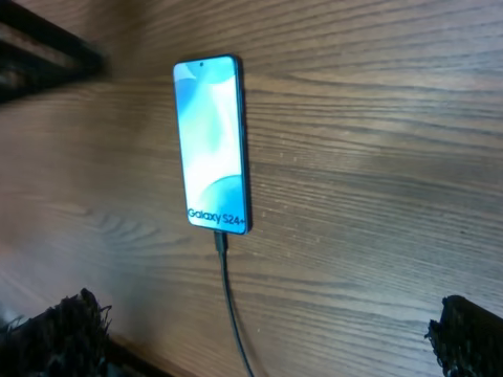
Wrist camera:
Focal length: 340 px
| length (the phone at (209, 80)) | 16 centimeters |
